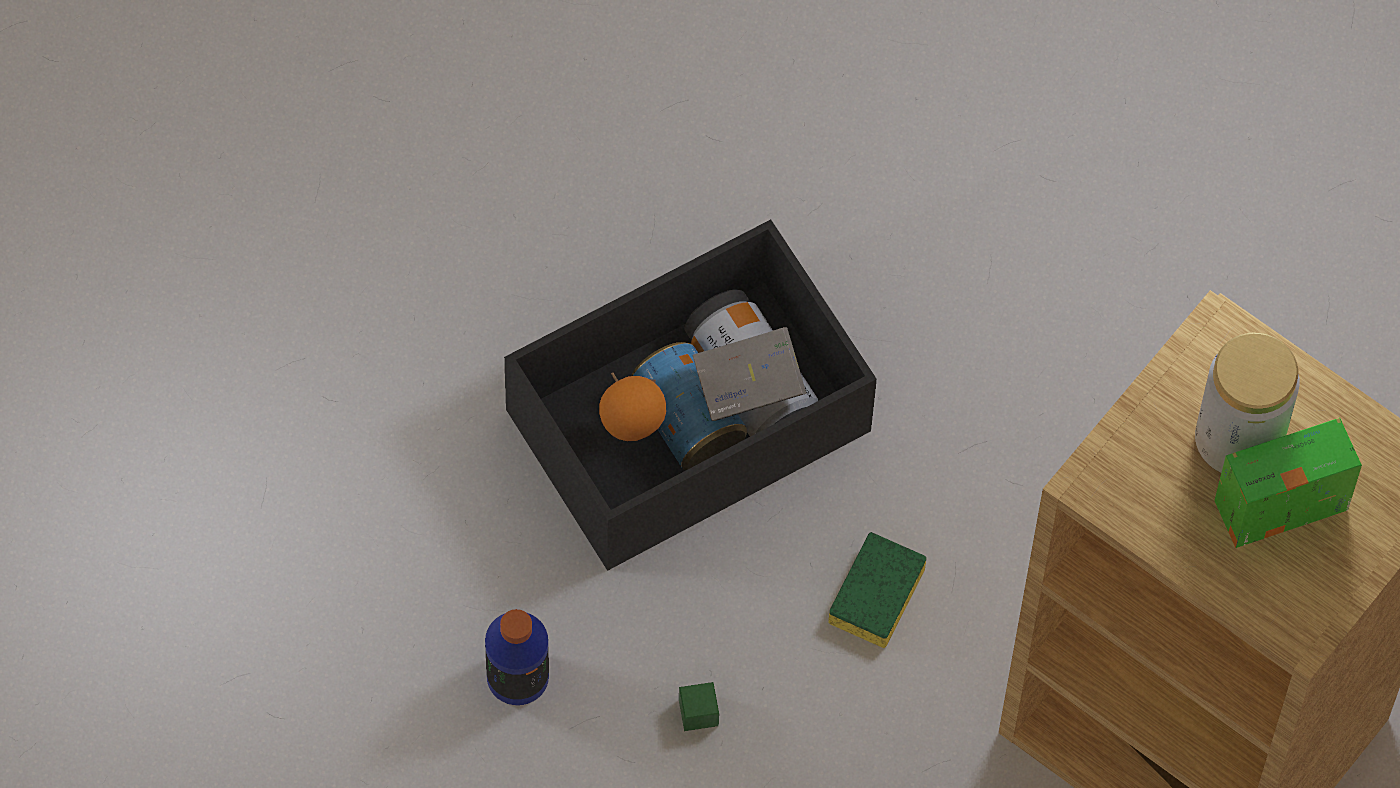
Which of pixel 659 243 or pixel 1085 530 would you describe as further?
pixel 659 243

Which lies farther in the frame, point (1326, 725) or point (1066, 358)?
point (1066, 358)

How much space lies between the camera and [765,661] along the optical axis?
525.2 centimetres

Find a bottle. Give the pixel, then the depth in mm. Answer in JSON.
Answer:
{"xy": [517, 657], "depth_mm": 5139}

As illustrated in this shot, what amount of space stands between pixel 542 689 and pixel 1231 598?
82.9cm

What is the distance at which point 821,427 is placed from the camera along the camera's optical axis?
207.84 inches

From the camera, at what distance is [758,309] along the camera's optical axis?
17.558ft

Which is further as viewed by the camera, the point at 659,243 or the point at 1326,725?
the point at 659,243

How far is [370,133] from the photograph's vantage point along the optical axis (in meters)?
5.492

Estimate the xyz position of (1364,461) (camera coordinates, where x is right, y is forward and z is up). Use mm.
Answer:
(578, 4728, -59)

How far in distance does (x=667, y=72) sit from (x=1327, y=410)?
1.030 meters

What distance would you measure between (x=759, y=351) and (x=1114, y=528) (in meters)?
0.641

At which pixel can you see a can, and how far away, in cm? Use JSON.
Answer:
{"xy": [688, 407], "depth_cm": 528.3}

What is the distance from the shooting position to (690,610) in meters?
5.274

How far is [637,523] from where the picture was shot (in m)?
5.229

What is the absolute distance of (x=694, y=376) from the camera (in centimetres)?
529.9

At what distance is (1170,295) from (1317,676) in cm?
83.9

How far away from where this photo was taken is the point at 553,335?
5.265 m

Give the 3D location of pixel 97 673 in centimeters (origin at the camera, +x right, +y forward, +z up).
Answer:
(-58.0, 523.4, -26.9)
